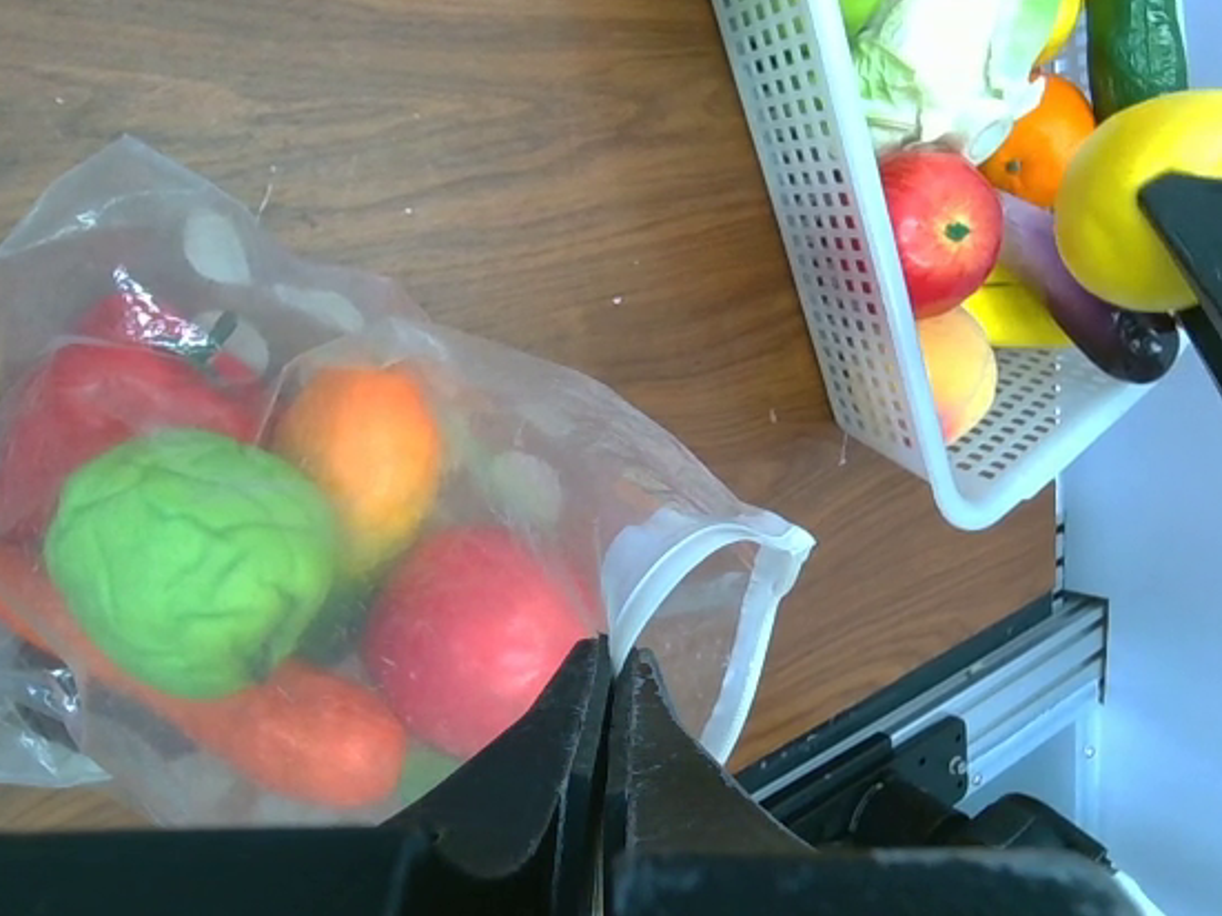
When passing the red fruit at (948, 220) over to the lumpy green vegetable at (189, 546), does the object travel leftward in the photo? Yes.
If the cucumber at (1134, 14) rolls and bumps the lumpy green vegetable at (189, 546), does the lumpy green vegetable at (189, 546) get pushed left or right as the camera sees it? Left.
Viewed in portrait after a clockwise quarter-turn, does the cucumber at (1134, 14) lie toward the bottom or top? Bottom.
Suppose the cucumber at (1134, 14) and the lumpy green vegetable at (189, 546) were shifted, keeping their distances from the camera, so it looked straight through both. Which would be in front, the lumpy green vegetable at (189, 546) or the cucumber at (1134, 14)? The lumpy green vegetable.
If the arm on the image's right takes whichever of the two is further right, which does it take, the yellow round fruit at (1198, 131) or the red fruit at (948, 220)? The yellow round fruit.
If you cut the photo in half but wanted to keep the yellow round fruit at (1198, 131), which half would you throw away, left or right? Left.
